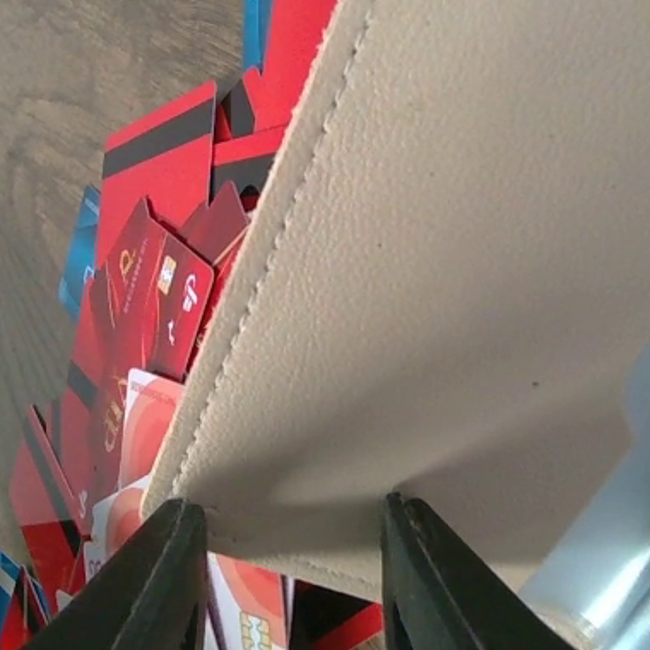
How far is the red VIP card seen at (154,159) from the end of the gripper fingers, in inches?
6.5 inches.
